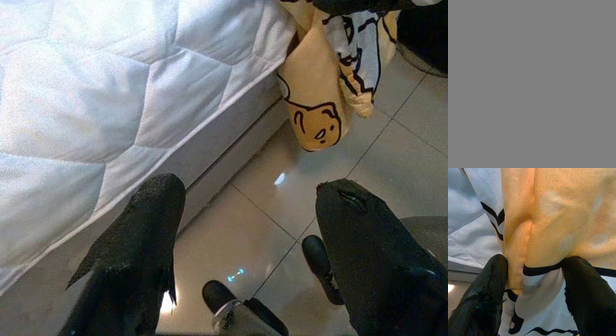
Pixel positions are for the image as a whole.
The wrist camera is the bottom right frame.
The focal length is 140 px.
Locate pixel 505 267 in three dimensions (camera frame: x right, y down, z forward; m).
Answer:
(-0.017, 0.010, 0.089)

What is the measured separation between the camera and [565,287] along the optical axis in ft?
0.306

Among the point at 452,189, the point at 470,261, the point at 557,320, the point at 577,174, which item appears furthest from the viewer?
the point at 470,261

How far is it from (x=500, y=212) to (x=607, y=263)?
0.274 feet

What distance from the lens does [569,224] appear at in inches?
2.78

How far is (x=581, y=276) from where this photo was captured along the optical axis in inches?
2.95

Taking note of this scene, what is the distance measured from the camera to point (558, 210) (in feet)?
0.215

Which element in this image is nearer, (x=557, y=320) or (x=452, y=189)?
(x=452, y=189)

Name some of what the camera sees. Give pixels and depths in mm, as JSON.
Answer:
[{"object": "blanket", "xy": [552, 220], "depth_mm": 67}]

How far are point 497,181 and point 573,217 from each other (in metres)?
0.046

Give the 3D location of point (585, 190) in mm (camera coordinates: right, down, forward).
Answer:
(25, -28, 66)

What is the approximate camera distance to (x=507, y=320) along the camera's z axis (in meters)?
0.121

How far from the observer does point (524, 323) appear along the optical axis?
4.84 inches

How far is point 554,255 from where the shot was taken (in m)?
0.078

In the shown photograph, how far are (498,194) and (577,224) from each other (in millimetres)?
48

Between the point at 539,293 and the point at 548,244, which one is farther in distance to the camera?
the point at 539,293

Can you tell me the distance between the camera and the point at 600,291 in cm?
6.5
